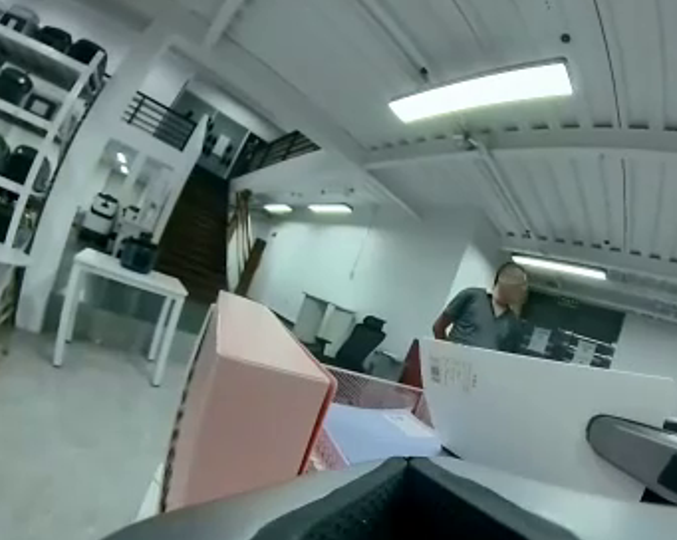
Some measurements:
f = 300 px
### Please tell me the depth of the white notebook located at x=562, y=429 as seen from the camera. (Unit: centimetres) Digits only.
14

